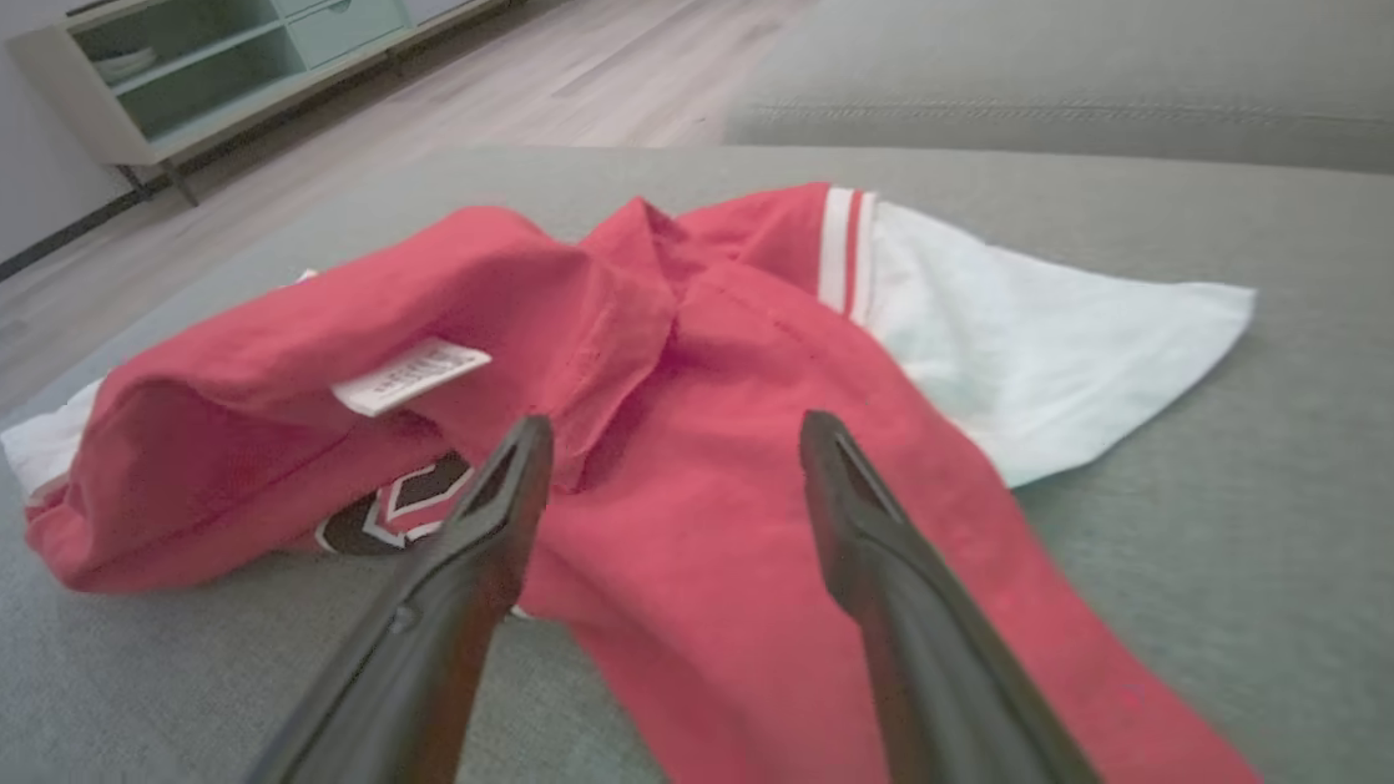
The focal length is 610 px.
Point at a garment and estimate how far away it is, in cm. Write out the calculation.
Pixel: (657, 343)
Endpoints: (638, 202), (638, 728)
Size in pixels = 728 - 202 = 526 px
Physical size ≈ 13.2 cm
Distance = focal length · physical size / size in pixels = 610 · 13.2 / 526 = 15.3 cm
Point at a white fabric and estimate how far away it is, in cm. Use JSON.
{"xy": [1050, 352], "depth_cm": 17.4}
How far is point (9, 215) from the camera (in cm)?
159.9
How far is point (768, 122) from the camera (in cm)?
51.1
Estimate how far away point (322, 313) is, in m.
0.136
